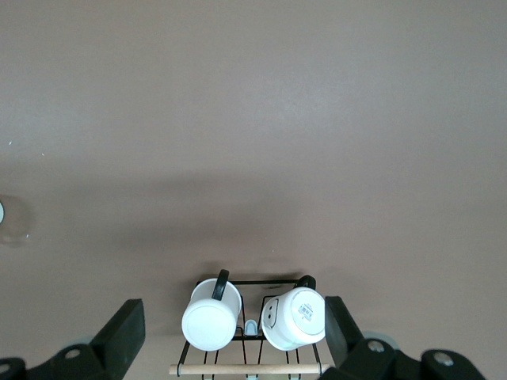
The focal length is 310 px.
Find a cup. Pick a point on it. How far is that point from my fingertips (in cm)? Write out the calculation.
Where the fingertips would meet: pixel (235, 302), depth ≈ 16.4 cm
Cup: pixel (210, 316), depth ≈ 48.0 cm
Ahead = object depth − fingertip depth = 48.0 − 16.4 = 31.6 cm
Right of the fingertips ≈ -6.0 cm
Down from the fingertips ≈ 13.7 cm
Total distance = √(ahead² + right² + down²) = √(31.6² + (-6.0)² + 13.7²) = 35.0 cm
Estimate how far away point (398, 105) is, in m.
0.561
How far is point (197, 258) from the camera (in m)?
0.622
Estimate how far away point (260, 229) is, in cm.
60.9
